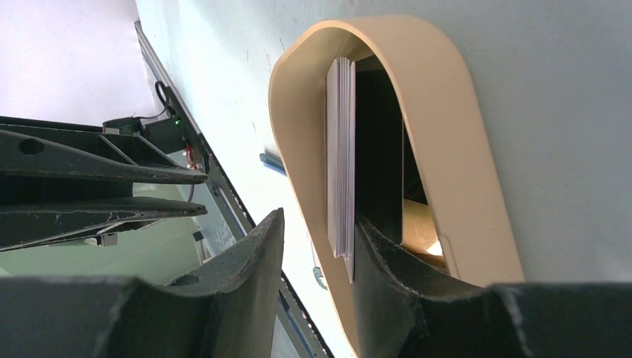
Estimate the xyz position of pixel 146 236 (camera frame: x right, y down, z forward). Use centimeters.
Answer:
(-86.5, 28.6, 160.5)

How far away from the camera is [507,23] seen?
10.5 cm

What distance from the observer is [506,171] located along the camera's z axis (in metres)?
0.122

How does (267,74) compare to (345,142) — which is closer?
(345,142)

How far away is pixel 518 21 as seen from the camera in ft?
0.335

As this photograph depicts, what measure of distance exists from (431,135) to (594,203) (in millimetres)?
57

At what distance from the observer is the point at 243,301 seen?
6.6 cm

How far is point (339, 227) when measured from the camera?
0.146 m

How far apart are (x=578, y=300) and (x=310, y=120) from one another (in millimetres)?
161

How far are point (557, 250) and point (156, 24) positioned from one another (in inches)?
24.50

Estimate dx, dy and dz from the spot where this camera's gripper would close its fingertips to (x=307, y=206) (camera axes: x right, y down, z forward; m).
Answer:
(-0.005, -0.001, 0.037)

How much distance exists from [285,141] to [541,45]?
12.2 centimetres

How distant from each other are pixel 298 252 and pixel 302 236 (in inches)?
1.33

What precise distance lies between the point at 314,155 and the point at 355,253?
8.1cm

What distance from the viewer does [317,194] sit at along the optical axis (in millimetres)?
188

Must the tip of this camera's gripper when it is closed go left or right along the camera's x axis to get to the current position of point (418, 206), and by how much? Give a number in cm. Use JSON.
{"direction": "right", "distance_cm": 4.2}

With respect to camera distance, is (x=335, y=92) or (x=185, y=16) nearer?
(x=335, y=92)

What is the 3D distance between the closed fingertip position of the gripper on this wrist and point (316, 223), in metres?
0.040

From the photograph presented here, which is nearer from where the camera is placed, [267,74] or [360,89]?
[360,89]

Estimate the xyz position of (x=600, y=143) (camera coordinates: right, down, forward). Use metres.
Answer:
(0.085, -0.011, 0.095)

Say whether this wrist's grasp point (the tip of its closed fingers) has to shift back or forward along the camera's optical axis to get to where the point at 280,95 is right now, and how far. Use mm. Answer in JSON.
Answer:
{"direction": "forward", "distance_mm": 20}

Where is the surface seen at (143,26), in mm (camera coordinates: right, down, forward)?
(-354, -308, 642)

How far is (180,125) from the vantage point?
1.892 feet

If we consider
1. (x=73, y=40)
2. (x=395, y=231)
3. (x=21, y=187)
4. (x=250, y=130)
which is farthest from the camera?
(x=73, y=40)

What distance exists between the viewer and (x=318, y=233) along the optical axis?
0.189 meters

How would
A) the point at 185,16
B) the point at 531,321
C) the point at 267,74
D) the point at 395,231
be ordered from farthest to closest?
the point at 185,16
the point at 267,74
the point at 395,231
the point at 531,321

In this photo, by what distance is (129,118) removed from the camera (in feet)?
1.763
